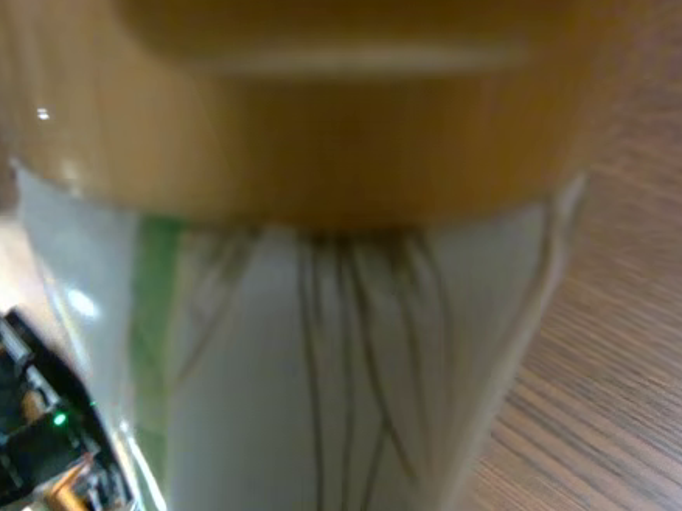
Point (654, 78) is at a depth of 4.7 in.
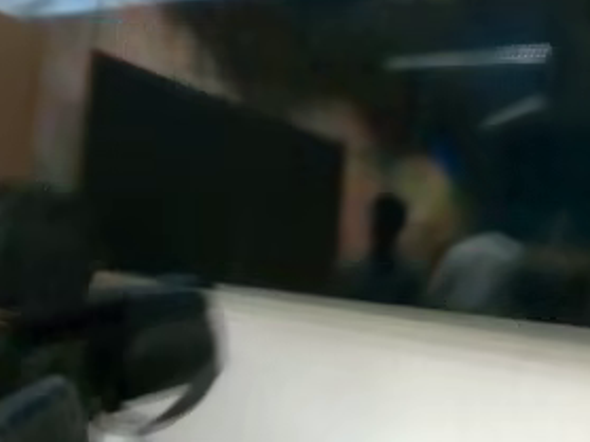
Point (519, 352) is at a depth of 28.0 in.
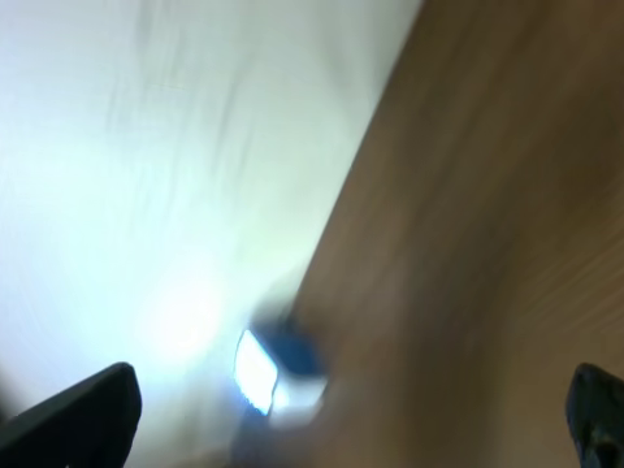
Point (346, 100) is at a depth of 14.7 in.
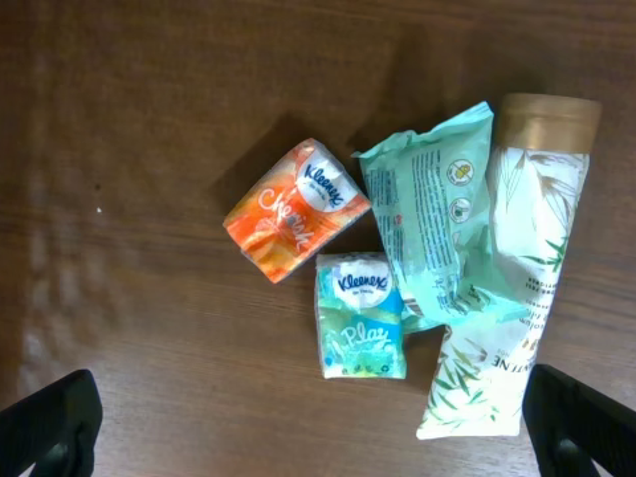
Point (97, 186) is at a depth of 11.1 in.
